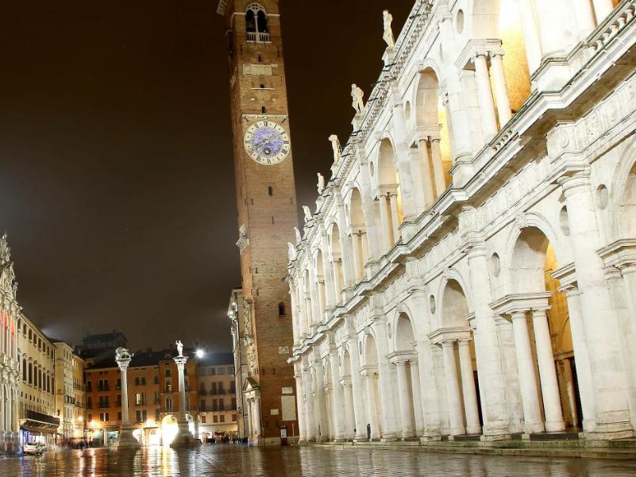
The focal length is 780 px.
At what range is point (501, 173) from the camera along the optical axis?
16.7m

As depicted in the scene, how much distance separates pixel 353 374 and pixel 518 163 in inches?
706

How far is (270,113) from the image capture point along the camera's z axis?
192 ft

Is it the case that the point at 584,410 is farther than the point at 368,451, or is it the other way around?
the point at 368,451

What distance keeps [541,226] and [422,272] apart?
8164 mm

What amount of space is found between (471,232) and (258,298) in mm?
38009

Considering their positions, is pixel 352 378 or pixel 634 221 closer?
pixel 634 221

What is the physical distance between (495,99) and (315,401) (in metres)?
25.6

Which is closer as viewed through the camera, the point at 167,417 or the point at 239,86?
the point at 239,86

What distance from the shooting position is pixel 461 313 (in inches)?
862

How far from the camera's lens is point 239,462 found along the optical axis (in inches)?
721

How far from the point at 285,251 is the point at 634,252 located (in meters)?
45.0

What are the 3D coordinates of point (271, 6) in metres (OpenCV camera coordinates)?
(-3.76, -18.46, 61.99)

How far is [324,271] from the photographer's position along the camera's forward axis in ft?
130

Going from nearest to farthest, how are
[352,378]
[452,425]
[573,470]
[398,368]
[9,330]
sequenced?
[573,470] → [452,425] → [398,368] → [352,378] → [9,330]

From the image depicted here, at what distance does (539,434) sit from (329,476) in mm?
6766

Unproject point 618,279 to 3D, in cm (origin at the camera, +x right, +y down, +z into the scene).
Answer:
(488, 68, 1308)

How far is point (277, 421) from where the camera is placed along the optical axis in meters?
54.4

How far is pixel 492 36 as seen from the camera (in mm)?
18676

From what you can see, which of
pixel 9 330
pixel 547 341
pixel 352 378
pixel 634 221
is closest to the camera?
pixel 634 221

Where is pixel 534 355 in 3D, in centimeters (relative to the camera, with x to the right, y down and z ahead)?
(571, 312, 2104)

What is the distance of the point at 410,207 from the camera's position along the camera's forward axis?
77.4 feet

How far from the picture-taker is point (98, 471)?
1569 centimetres
